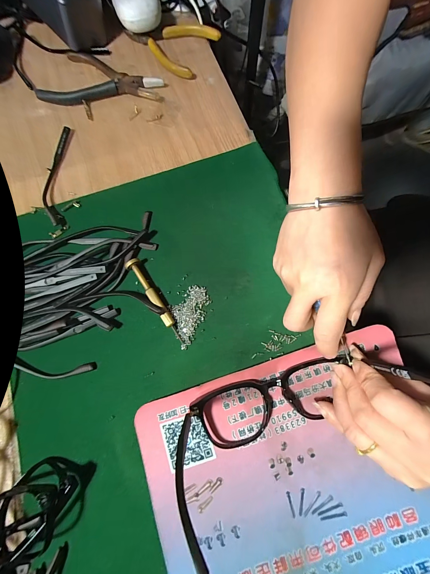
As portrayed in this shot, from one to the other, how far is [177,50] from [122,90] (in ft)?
0.329

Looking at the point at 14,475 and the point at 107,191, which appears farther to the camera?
the point at 107,191

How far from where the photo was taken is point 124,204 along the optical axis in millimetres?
273

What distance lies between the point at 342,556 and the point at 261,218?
0.290 metres

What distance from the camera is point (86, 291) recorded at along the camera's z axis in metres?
0.239

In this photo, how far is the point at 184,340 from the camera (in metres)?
0.232

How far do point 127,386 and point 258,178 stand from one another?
251 mm

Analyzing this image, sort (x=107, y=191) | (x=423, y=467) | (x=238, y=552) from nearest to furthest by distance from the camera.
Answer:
(x=423, y=467), (x=238, y=552), (x=107, y=191)

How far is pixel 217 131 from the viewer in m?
0.294

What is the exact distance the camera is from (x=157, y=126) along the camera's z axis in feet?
0.981

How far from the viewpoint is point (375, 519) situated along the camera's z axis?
0.628 feet

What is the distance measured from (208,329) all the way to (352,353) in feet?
0.418

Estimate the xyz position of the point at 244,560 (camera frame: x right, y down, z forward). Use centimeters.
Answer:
(2.3, 20.9, 18.8)

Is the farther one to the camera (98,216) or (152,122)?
(152,122)

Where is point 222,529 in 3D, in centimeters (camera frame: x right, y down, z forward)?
(0.6, 19.1, 19.3)

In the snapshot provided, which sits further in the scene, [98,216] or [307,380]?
[98,216]

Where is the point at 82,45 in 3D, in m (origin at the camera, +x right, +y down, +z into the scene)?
(-0.173, -0.314, 0.320)

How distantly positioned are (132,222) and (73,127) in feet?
0.514

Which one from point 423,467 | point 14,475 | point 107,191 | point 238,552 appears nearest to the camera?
point 423,467

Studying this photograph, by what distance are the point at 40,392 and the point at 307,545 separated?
0.255 meters

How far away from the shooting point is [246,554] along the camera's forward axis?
0.620 ft

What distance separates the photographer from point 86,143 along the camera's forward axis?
0.970 feet

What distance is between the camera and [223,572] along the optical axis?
0.185 metres
